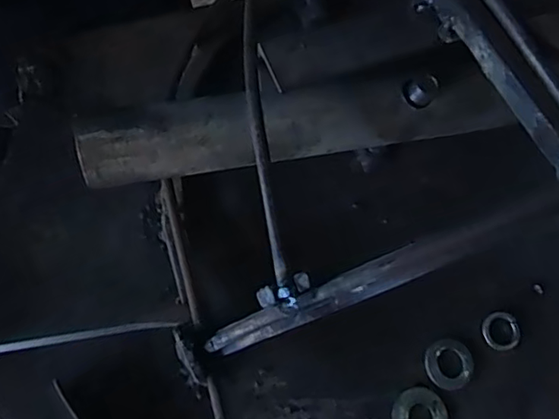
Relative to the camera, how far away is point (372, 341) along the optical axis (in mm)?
273

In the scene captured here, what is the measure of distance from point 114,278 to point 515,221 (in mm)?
210

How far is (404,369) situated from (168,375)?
0.112 m

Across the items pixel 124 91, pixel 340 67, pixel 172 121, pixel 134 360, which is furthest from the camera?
pixel 124 91

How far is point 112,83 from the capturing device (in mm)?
291

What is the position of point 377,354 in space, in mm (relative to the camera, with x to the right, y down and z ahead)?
(47, 70, 273)

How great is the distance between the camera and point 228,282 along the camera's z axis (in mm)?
276

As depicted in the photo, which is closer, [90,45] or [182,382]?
[182,382]

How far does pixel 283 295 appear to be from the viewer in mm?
189

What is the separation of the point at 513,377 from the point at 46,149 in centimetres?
25.5

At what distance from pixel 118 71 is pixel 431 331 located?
20.6 cm

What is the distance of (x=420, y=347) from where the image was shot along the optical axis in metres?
0.277

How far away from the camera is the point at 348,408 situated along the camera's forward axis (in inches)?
10.35

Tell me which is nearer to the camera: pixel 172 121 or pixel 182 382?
pixel 172 121

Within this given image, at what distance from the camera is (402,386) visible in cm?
27.1

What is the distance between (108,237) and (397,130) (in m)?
0.143

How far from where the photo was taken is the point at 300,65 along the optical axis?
20.3cm

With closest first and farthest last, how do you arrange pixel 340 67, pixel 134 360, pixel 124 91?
pixel 340 67
pixel 134 360
pixel 124 91

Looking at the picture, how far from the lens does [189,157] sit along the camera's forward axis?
0.233m

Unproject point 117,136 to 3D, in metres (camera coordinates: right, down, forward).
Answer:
(-0.064, -0.029, 0.224)

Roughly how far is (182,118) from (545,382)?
220 mm

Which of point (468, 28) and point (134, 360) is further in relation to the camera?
point (134, 360)

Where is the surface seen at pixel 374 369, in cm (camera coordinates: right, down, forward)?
(4.5, 7.6, 27.0)
